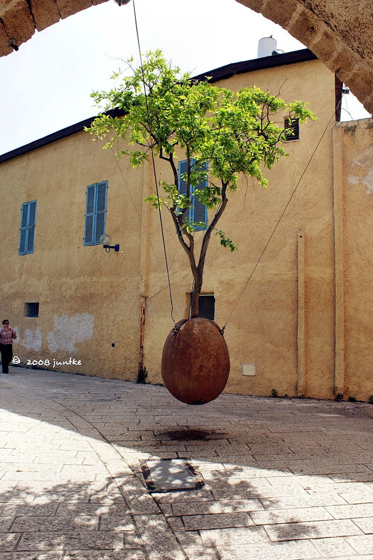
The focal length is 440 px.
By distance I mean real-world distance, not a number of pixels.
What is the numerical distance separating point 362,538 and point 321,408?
4.17m

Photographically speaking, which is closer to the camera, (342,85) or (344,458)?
(344,458)

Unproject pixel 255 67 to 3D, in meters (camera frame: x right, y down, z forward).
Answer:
(1.33, -4.09, 8.51)

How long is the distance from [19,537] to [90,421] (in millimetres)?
3091

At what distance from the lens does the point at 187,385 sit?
4.75 meters

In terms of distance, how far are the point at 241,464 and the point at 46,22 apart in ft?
12.2

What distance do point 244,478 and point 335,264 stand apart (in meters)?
4.74

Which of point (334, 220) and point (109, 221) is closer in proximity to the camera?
point (334, 220)

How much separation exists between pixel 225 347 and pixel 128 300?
5.09 m

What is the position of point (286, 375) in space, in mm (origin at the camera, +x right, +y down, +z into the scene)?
(1732, 1655, 7656)

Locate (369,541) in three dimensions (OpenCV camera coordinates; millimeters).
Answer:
(1066, 1531, 2582)

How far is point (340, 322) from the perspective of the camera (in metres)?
7.29

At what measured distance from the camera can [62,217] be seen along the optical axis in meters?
11.7

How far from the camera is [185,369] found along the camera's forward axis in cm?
476

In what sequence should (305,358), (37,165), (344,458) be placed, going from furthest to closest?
(37,165), (305,358), (344,458)

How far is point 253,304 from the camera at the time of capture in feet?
26.6

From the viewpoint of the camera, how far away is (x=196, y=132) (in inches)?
217

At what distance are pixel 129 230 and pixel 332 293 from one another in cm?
477

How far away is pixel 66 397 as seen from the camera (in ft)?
24.6

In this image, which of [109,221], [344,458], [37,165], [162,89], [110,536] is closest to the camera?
[110,536]

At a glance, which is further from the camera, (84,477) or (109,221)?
(109,221)

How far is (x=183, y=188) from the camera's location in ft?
30.3

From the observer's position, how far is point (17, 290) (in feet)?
41.5
